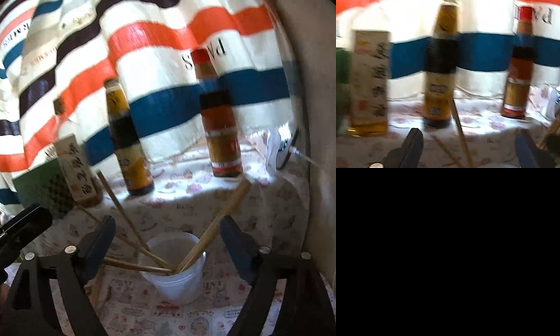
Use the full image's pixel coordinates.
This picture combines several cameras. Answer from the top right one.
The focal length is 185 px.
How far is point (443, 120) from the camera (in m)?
0.33
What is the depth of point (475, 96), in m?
0.32
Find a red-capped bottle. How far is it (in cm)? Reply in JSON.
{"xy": [519, 64], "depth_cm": 39.1}
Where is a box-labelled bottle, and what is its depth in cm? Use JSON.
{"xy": [370, 79], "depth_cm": 24.0}
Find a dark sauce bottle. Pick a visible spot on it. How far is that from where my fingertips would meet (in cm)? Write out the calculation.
Where the fingertips would meet: at (466, 132), depth ≈ 13.1 cm
Dark sauce bottle: at (441, 64), depth ≈ 30.7 cm
Ahead = object depth - fingertip depth = 30.7 - 13.1 = 17.6 cm
Right of the fingertips ≈ -4.2 cm
Down from the fingertips ≈ -6.8 cm
Distance = √(ahead² + right² + down²) = √(17.6² + (-4.2)² + (-6.8)²) = 19.3 cm
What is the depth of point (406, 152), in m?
0.09
